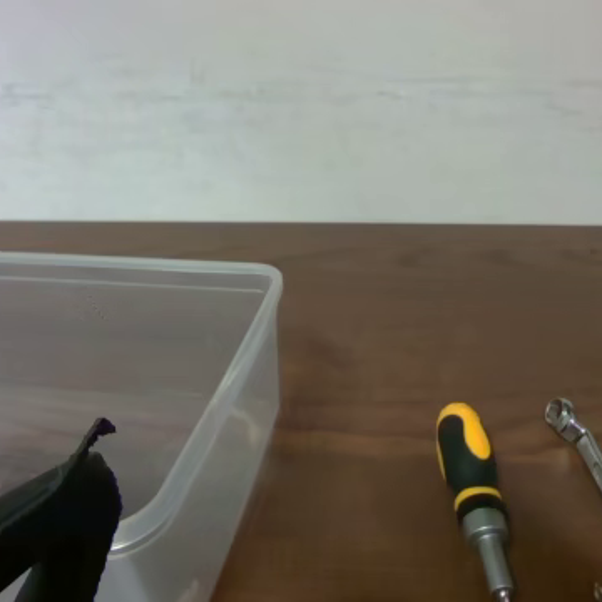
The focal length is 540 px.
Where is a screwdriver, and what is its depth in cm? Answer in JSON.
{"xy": [464, 445], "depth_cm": 28.9}
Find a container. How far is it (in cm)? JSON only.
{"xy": [5, 345], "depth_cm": 32.2}
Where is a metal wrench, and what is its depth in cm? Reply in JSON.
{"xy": [561, 417], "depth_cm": 33.9}
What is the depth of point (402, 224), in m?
0.607
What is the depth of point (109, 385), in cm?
33.7
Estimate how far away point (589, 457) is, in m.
0.313
